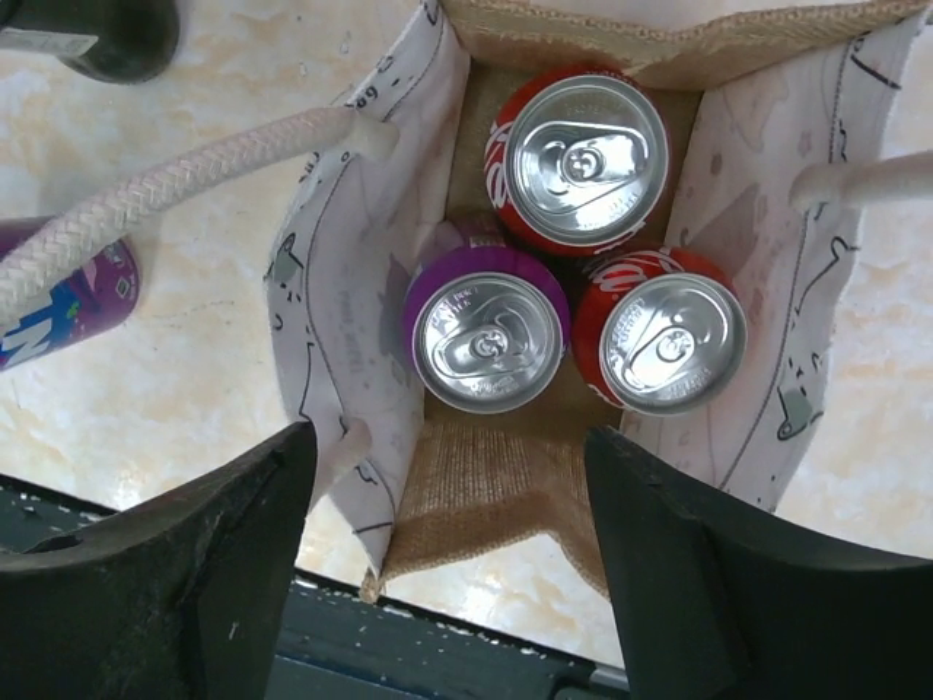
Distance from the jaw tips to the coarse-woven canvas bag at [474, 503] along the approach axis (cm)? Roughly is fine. 2 centimetres
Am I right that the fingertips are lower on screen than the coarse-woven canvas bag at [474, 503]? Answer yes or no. no
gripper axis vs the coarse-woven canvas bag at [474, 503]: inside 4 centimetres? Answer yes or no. no
